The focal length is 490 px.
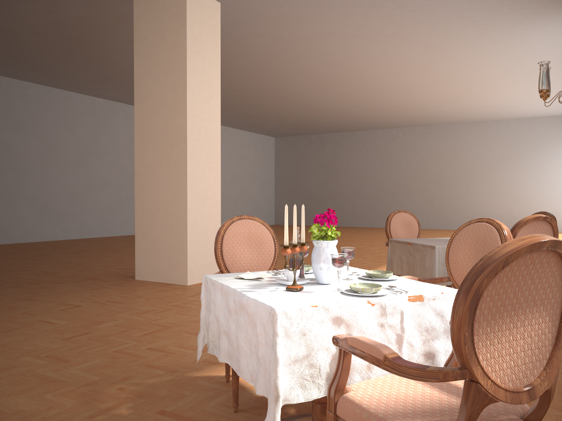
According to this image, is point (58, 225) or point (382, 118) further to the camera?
point (382, 118)

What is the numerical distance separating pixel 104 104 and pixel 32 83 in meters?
2.22

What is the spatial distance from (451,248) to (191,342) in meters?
1.95

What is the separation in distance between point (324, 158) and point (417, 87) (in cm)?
858

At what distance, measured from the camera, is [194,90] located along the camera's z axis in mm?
5939

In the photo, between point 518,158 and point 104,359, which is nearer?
point 104,359

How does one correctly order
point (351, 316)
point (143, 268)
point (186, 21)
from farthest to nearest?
point (143, 268) > point (186, 21) > point (351, 316)

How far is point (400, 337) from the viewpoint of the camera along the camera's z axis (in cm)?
171

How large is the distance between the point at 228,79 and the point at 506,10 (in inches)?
251

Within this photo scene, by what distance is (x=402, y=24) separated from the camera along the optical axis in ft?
26.8

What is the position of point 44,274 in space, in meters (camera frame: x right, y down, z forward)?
(-3.29, 0.81, 6.79)

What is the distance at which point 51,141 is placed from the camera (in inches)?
499

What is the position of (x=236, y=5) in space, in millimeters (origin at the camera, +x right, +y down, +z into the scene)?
(-670, -3205, 7376)

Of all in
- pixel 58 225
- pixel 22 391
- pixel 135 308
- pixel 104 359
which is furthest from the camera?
pixel 58 225

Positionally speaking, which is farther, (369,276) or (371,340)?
(369,276)

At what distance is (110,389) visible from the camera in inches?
103

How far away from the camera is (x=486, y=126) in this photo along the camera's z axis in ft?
58.1

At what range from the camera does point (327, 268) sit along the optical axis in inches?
75.0

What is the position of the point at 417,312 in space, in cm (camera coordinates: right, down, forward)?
(49, 35, 175)

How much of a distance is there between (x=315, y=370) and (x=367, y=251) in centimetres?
860

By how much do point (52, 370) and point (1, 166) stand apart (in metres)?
10.4

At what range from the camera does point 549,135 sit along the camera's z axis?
16704 millimetres

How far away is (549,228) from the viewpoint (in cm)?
329
